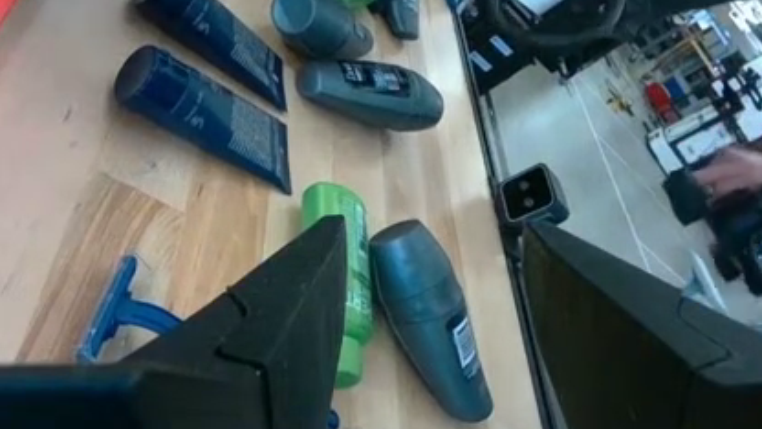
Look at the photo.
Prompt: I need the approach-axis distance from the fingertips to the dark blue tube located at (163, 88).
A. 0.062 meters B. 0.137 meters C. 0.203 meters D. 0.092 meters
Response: B

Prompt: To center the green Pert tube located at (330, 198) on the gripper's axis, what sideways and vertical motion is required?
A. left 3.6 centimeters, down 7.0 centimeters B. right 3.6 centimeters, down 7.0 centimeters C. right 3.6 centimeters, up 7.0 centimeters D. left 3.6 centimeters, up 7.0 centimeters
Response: A

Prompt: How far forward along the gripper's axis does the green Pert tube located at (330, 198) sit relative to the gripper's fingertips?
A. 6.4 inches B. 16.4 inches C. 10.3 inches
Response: A

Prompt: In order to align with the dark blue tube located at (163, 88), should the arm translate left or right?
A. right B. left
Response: B

